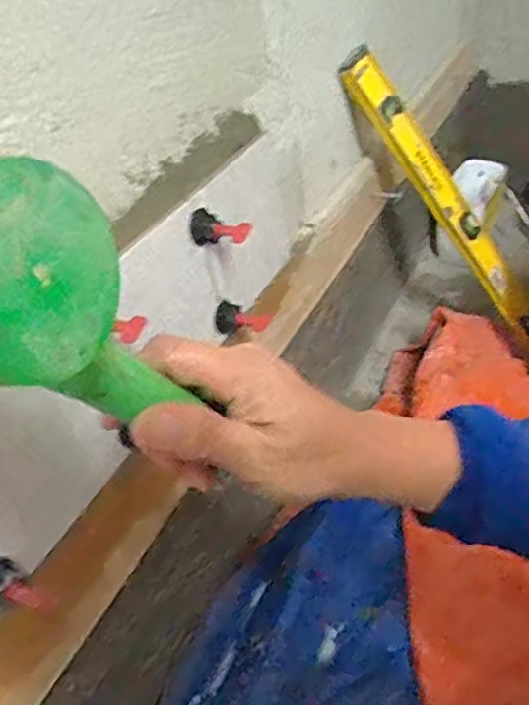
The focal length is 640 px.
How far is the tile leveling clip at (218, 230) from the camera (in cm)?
55.1
